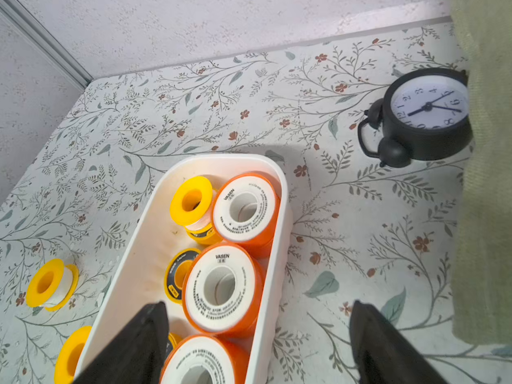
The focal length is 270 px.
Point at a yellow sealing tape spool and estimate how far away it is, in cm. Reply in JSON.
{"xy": [45, 283], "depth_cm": 37.3}
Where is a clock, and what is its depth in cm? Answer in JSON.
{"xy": [422, 110], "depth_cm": 28.5}
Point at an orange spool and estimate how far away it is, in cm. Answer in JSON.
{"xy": [224, 279], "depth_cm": 25.9}
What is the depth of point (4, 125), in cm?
62.5
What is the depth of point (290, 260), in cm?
28.5
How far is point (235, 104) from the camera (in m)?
0.453
